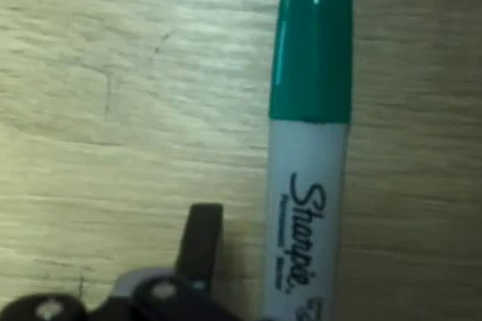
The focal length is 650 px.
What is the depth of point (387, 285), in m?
0.194
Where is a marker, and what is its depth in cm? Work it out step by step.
Location: (310, 97)
Edge pixels: (269, 137), (346, 142)
Span in pixels = √((346 - 269)² + (142 - 137)²) = 77 px
Actual span ≈ 2.1 cm
Depth = focal length × actual span / span in pixels = 650 × 2.1 / 77 = 17.7 cm
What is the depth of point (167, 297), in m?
0.113
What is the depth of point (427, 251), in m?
0.193
